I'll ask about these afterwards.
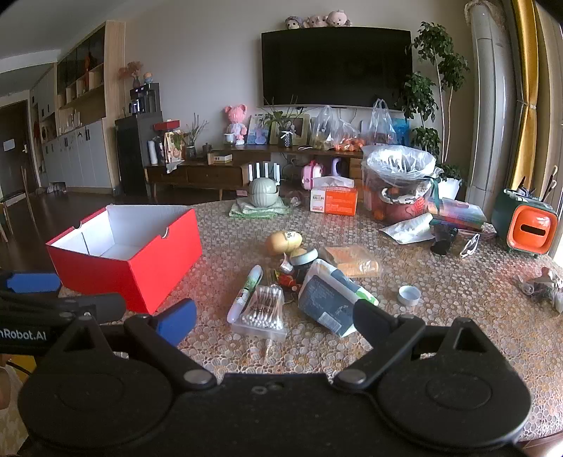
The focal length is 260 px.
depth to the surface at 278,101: 192.8 centimeters
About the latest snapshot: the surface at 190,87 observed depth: 219.0 centimeters
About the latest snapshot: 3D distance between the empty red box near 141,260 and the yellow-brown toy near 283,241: 27.1 centimeters
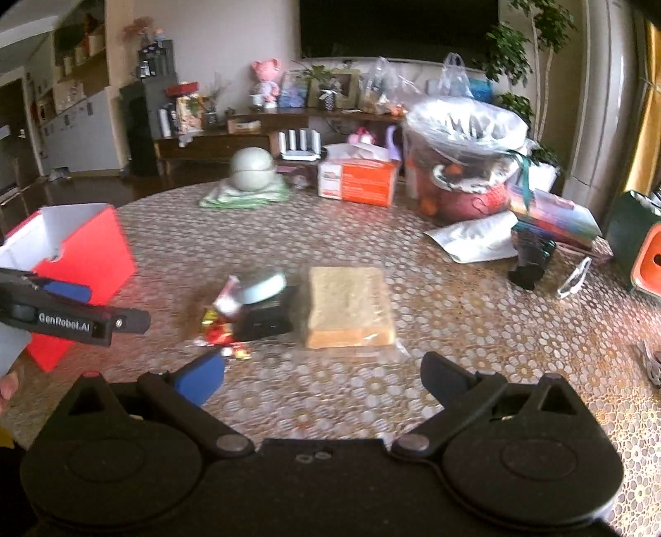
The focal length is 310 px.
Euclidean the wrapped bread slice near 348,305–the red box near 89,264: 31.6 centimeters
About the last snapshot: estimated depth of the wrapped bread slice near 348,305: 29.7 centimeters
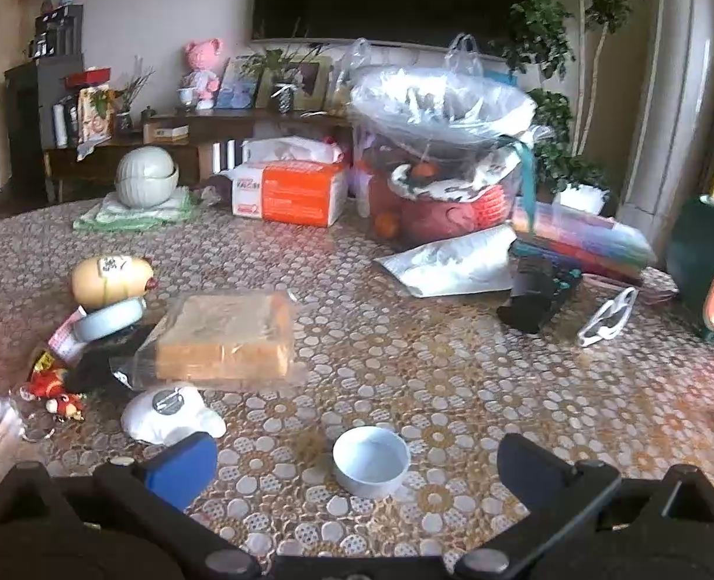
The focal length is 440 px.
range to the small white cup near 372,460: 21.8 centimeters
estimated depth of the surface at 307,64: 177.2 centimeters
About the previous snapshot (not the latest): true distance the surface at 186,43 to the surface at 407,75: 183.2 centimeters
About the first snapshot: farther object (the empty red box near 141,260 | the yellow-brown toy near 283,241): the yellow-brown toy
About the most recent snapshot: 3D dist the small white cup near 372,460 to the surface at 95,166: 233.4 centimeters
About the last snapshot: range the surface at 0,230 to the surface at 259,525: 64.1 centimeters
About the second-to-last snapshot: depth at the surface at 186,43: 178.0 centimeters
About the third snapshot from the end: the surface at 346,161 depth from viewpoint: 176.6 centimeters
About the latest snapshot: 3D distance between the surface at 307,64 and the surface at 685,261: 177.6 centimeters
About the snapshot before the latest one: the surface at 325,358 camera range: 27.5 centimeters
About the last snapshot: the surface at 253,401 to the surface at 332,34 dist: 181.7 centimeters
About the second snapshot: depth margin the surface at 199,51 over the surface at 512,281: 145.2 centimeters
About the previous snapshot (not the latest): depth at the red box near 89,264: 29.8 centimeters
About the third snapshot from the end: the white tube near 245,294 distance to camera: 40.7 centimeters
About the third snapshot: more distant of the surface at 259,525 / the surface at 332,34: the surface at 332,34
